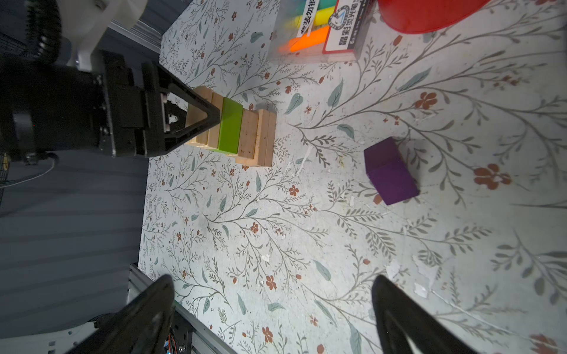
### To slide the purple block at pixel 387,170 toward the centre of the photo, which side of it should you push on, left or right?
Right

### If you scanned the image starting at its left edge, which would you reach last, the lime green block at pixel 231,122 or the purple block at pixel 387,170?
The purple block

